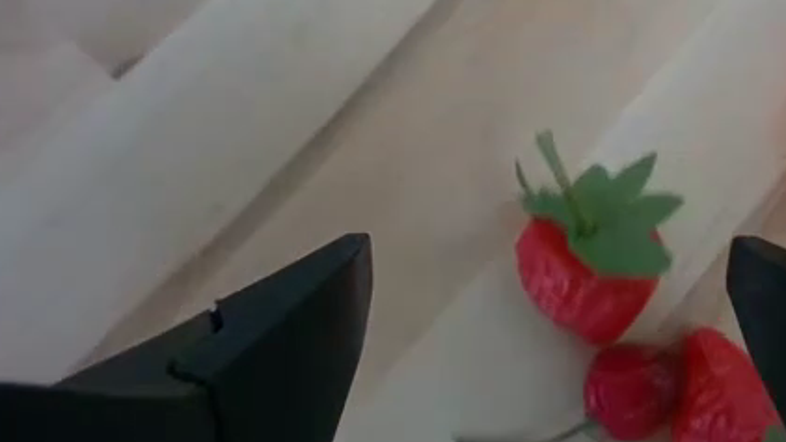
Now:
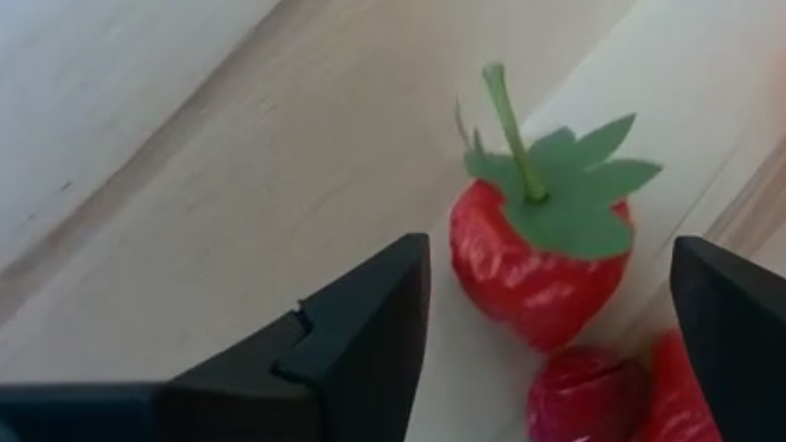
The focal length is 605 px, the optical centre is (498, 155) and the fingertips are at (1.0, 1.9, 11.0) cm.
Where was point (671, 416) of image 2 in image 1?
[701, 396]
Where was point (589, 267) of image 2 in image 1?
[630, 283]
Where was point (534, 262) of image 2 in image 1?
[588, 279]
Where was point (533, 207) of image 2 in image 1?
[585, 238]
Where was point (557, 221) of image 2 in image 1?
[605, 247]
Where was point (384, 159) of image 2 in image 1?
[459, 202]
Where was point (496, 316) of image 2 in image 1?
[559, 321]
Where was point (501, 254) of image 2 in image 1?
[561, 273]
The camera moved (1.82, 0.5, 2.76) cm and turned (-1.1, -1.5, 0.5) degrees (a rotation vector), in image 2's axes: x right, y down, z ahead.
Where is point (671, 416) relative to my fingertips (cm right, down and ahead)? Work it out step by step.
Same point in image 1: (701, 396)
Lens distortion: small
Corrected for the turn = (701, 396) rotated by (1.1, 1.5, -0.5) degrees = (719, 383)
Shift in x = 719 − 671 = 48 px
Pixels from centre = 719 − 498 = 221 px
Depth = (focal length × move right − pixels from centre × move ahead) ÷ shift = (605 × 1.82 − 221 × 2.76) ÷ 48 = (1101.1 − 609.96) ÷ 48 = 491.14 ÷ 48 = 10.2 cm
Right of the camera = (x − centre x) × depth ÷ focal length = (671 − 498) × 10.2 ÷ 605 = 2.9 cm
Down from the camera = (y − centre y) × depth ÷ focal length = (416 − 155) × 10.2 ÷ 605 = 4.4 cm
From the fingertips = (right, down, depth) − fingertips = (2.9, 4.4, 10.2) − (1.0, 1.9, 11.0) = (1.9, 2.5, -0.8) cm
Between the fingers? no
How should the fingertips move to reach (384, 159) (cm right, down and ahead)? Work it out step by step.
Same point in image 1: (459, 202)
Lens distortion: small
Corrected for the turn = (459, 202) rotated by (1.1, 1.5, -0.5) degrees = (475, 191)
Shift in x = 475 − 384 = 91 px
Pixels from centre = 475 − 498 = -23 px
Depth = (focal length × move right − pixels from centre × move ahead) ÷ shift = (605 × 1.82 − (-23) × 2.76) ÷ 91 = (1101.1 − (-63.48)) ÷ 91 = 1164.58 ÷ 91 = 12.8 cm
Right of the camera = (x − centre x) × depth ÷ focal length = (384 − 498) × 12.8 ÷ 605 = -2.4 cm
Down from the camera = (y − centre y) × depth ÷ focal length = (159 − 155) × 12.8 ÷ 605 = 0.1 cm
From the fingertips = (right, down, depth) − fingertips = (-2.4, 0.1, 12.8) − (1.0, 1.9, 11.0) = (-3.4, -1.8, 1.8) cm
Between the fingers? no
